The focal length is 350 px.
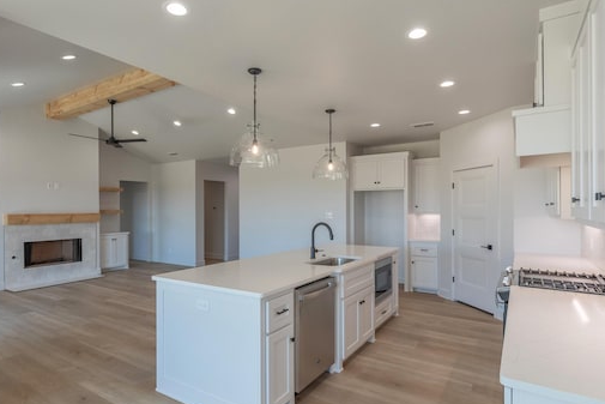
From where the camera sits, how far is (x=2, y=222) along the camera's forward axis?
19.0 ft

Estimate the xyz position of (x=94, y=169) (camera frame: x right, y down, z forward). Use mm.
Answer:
(-4355, -675, 7138)

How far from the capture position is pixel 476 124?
4904mm

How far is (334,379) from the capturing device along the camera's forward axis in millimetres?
2865

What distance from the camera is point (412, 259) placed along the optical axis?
5.97 m

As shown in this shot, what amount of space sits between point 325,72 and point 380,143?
368cm

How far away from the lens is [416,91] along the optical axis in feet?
12.2

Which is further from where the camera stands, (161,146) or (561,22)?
(161,146)

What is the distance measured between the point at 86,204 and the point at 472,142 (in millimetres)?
7185

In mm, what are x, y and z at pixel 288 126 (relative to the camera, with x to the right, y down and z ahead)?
(-254, -1289, 5982)

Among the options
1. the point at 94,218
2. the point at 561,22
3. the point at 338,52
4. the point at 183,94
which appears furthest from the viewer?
the point at 94,218

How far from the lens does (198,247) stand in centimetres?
840

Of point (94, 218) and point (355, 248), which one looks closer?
point (355, 248)

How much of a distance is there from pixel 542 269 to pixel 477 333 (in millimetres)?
1400

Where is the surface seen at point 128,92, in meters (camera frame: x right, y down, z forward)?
(-2.51, -1.57, 4.96)

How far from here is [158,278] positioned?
250cm

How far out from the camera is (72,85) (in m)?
5.31

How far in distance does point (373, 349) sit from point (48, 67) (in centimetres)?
496

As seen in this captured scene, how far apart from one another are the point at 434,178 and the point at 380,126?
1.44 meters

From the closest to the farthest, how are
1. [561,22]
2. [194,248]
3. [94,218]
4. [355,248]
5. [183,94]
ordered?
[561,22] < [355,248] < [183,94] < [94,218] < [194,248]

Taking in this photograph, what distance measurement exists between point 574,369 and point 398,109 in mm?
3743

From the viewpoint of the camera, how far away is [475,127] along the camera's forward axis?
16.2 ft

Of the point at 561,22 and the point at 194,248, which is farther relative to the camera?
the point at 194,248
